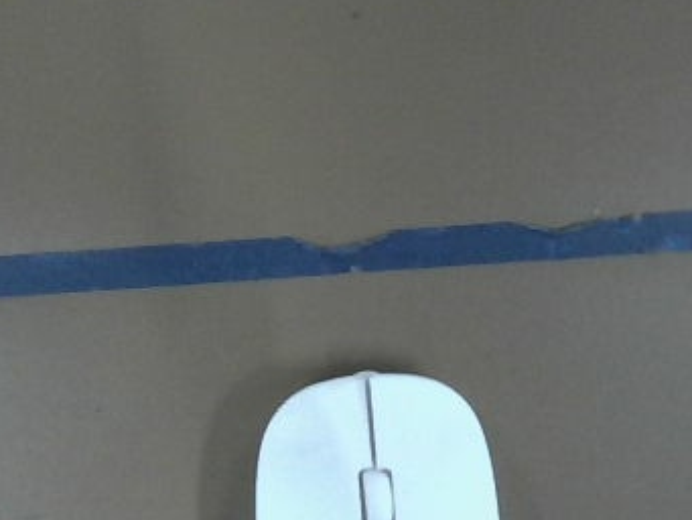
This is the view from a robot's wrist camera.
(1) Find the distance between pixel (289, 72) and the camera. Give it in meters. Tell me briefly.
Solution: Estimated at 0.224 m.
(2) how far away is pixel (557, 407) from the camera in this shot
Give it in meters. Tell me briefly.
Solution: The depth is 0.236 m.
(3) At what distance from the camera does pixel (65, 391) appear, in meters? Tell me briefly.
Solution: Roughly 0.232 m from the viewpoint.
